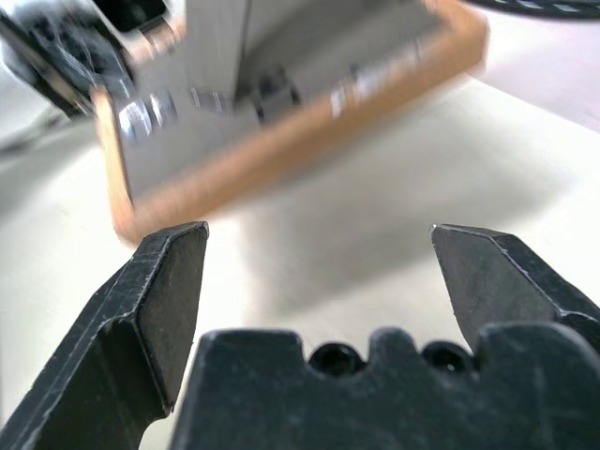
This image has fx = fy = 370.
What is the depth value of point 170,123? 6.7 inches
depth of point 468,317 3.4 inches
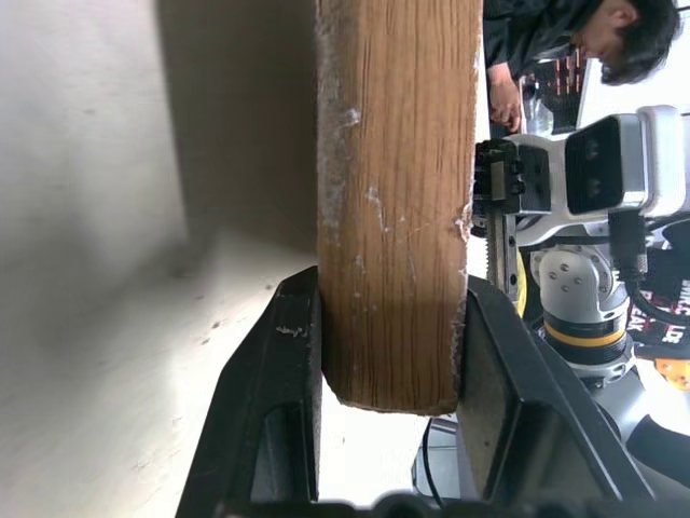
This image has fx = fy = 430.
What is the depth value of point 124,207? 3.8 inches
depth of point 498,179 7.9 inches
